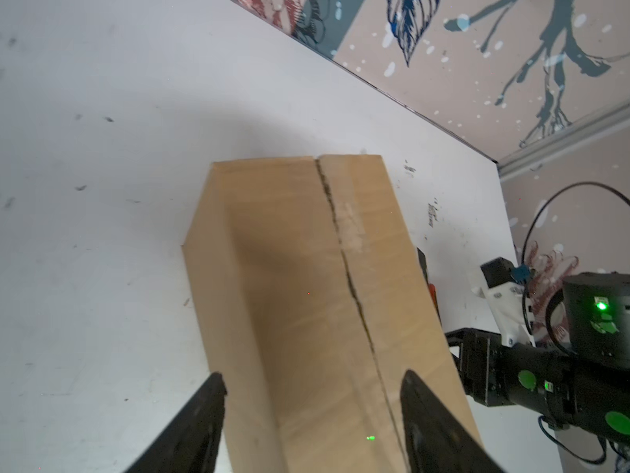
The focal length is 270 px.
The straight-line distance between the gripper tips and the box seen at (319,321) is 5.1 cm.
